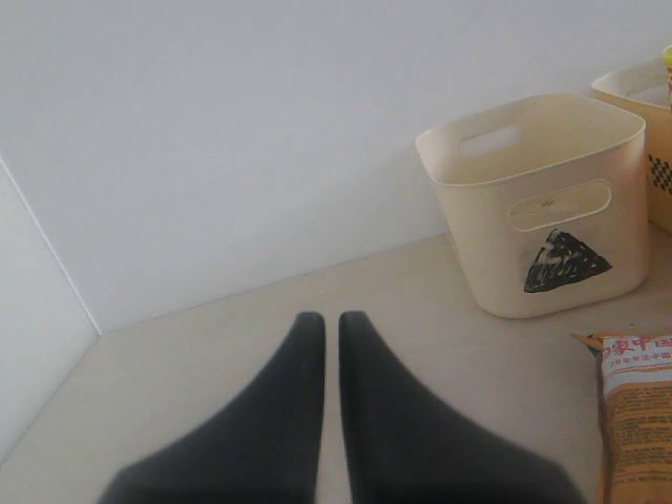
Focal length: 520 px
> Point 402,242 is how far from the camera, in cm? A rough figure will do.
71 cm
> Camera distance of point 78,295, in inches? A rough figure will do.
29 in
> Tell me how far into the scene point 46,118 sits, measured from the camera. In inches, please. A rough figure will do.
25 in
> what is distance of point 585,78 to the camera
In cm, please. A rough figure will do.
61 cm
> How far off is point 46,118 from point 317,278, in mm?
392 mm
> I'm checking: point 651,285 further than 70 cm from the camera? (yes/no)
no
